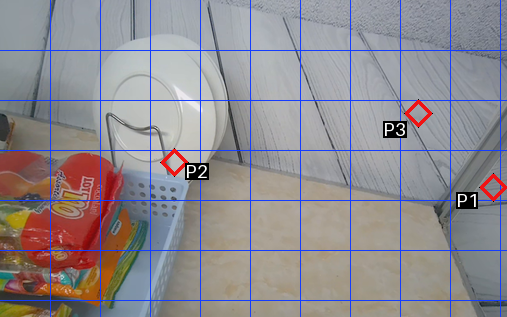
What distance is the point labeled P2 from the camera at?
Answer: Looks like 42 cm.
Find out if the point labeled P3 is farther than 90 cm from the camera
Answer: No.
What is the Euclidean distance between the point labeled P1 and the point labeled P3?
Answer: Roughly 17 cm.
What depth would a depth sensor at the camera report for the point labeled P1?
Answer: Close to 48 cm.
